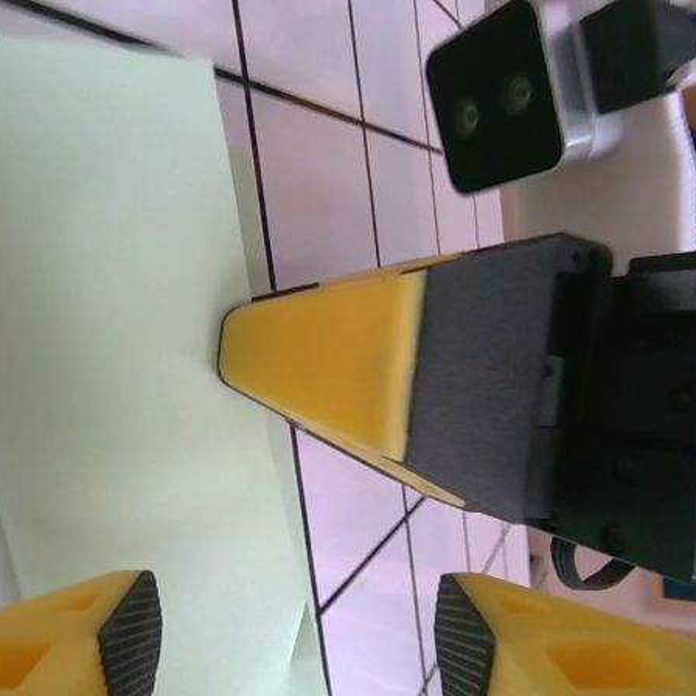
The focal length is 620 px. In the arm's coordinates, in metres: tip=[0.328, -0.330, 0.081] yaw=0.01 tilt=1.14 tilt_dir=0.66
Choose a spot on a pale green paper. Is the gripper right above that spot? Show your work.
Pale green paper: at (69, 167)
Spot straight below the gripper: (3, 557)
Gap right in the picture ≈ 0.001 m
Gap up in the picture ≈ 0.084 m
Picture right, in the arm's axes = (cos(yaw), sin(yaw)) = (cos(0.01), sin(0.01)) = (1.000, 0.010)
Picture up, in the arm's axes = (-sin(yaw), cos(yaw)) = (-0.010, 1.000)
Move = gap right × picture right + gap up × picture up = 0.001 × (1.000, 0.010) + 0.084 × (-0.010, 1.000) = (0.000, 0.084) m
New position = tip + move = (0.328, -0.330) + (0.000, 0.084) = (0.328, -0.246) m
Distance to move = √(0.000² + 0.084²) = 0.084 m
Lined up (within 0.02 m)? 0.084 ≥ 0.02, so no
